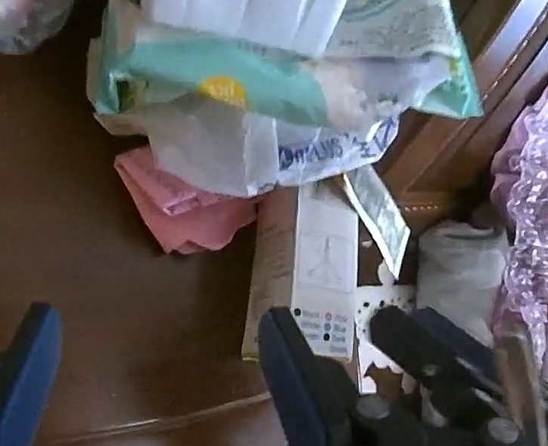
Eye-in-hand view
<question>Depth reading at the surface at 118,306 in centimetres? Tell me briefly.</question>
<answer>That's 22.4 centimeters.</answer>
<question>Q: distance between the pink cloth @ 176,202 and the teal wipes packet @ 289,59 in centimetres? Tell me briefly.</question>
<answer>Somewhere around 9.6 centimeters.</answer>
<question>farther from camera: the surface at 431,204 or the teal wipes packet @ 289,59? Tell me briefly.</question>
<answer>That would be the surface at 431,204.</answer>
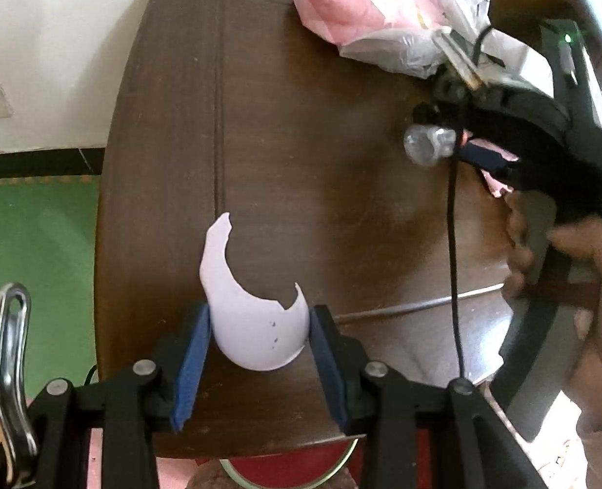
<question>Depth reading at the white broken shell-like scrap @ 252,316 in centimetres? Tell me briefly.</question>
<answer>That's 12.0 centimeters.</answer>
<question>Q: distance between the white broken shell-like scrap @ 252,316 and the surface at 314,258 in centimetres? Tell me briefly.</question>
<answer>Somewhere around 6.1 centimeters.</answer>
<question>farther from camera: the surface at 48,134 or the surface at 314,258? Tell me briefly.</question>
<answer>That would be the surface at 48,134.</answer>
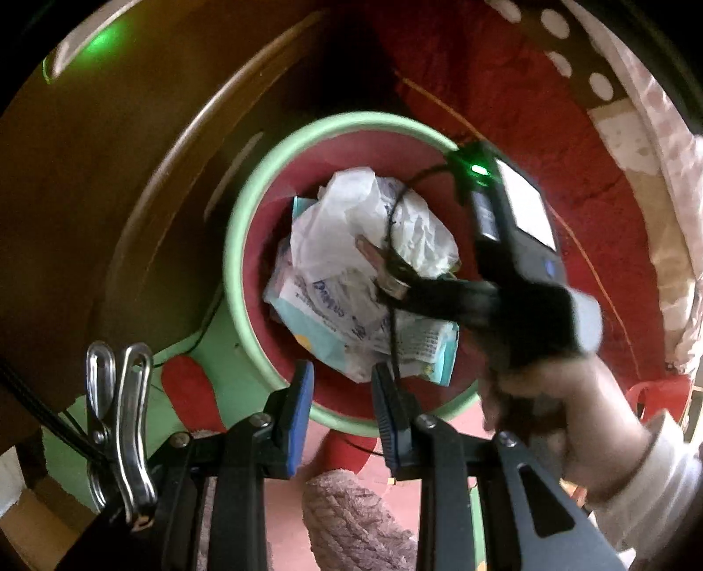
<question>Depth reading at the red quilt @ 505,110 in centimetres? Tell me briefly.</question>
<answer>That's 17.0 centimeters.</answer>
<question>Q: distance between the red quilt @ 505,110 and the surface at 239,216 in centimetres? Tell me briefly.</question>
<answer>Somewhere around 24.8 centimeters.</answer>
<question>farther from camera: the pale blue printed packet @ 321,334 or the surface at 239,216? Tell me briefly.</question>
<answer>That would be the pale blue printed packet @ 321,334.</answer>
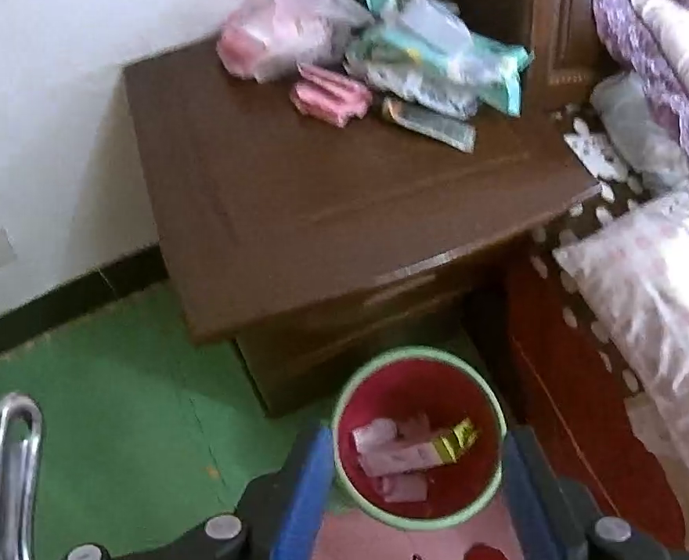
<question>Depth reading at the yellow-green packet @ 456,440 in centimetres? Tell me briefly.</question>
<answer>That's 67.9 centimeters.</answer>
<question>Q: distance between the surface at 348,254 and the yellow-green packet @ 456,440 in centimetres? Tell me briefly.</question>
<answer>Somewhere around 39.7 centimeters.</answer>
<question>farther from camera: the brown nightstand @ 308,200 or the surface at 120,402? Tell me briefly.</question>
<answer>That would be the surface at 120,402.</answer>
